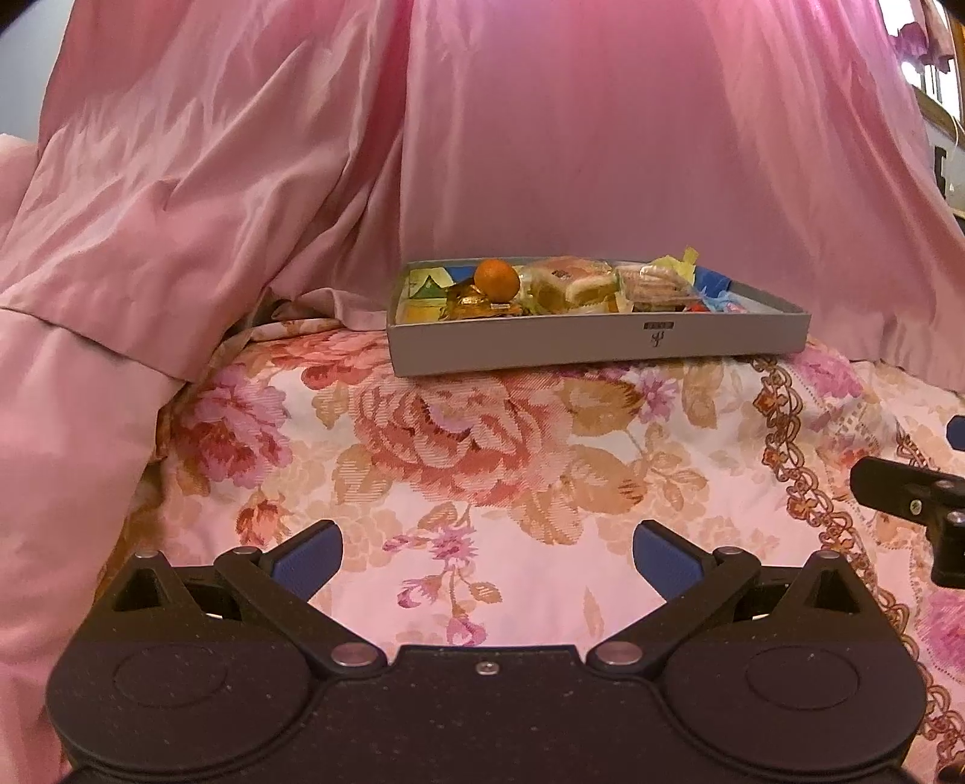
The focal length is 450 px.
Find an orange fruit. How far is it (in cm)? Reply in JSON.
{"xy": [496, 279], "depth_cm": 32.4}
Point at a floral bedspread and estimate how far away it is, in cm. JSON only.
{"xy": [471, 447], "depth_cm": 30.5}
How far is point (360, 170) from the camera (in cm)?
44.1
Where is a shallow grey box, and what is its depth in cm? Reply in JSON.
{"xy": [597, 344], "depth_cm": 29.4}
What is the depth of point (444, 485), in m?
0.297
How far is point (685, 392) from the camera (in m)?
0.306
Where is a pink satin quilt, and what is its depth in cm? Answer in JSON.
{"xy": [242, 181], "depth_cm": 37.4}
